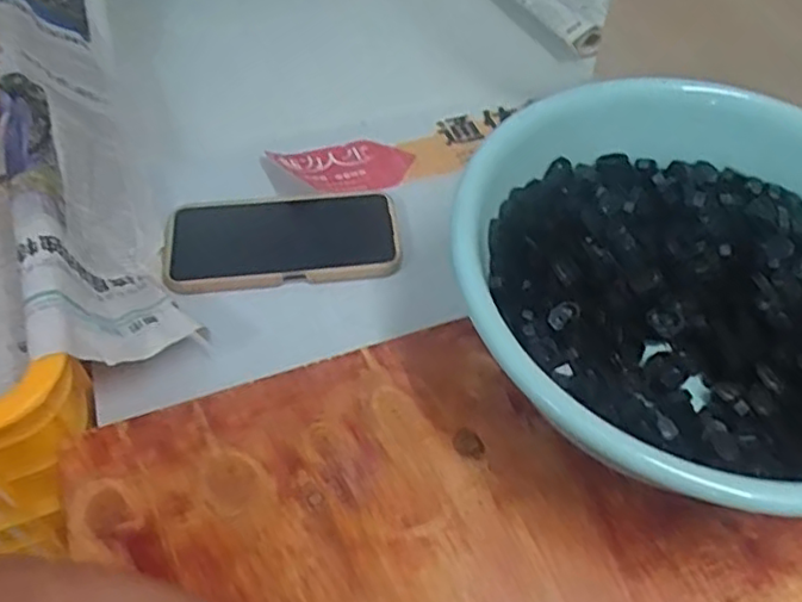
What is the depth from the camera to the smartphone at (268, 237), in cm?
54.9
